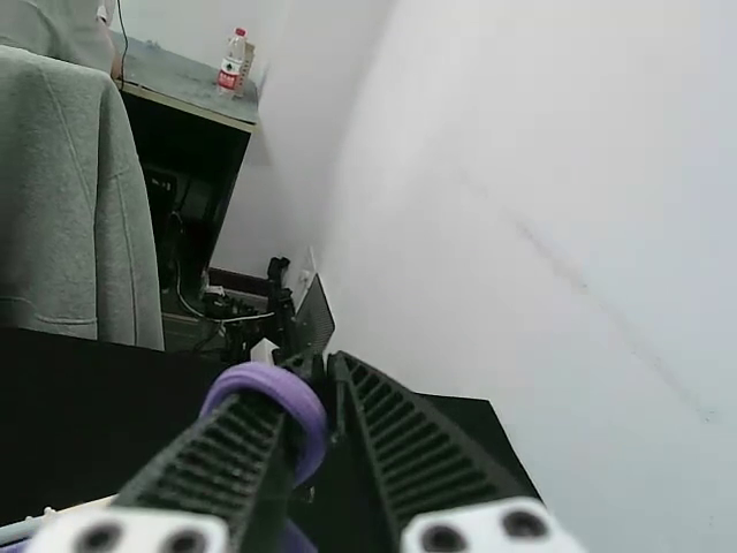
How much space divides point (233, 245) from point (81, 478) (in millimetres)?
1595

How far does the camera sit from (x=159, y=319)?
2.818ft

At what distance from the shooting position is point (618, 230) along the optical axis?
25.54 inches

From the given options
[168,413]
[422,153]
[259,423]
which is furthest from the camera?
[422,153]

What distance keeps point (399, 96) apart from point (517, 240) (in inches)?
27.97

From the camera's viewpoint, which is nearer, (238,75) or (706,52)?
(706,52)

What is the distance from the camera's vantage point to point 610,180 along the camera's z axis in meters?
0.678

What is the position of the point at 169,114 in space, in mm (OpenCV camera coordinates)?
(-631, -518, 1728)

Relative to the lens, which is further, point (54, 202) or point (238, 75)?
point (238, 75)

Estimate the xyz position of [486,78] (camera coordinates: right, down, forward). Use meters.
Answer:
(0.245, -0.372, 1.008)

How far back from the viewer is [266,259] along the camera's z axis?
6.568 ft

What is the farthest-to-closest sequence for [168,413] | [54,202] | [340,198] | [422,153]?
[340,198] → [422,153] → [54,202] → [168,413]

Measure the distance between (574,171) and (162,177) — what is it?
1539mm

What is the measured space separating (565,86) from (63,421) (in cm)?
78.7

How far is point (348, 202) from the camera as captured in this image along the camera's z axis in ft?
5.044

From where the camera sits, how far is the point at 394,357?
3.551 ft

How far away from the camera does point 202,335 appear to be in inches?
67.43

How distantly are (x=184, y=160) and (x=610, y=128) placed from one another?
153.3cm

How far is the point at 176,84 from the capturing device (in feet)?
5.202

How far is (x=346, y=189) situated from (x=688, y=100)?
3.514 feet

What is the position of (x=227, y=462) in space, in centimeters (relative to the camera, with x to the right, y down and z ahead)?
(-2.4, 3.5, 9.5)

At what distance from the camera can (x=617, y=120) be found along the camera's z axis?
2.264ft

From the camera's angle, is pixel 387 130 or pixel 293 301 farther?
pixel 293 301
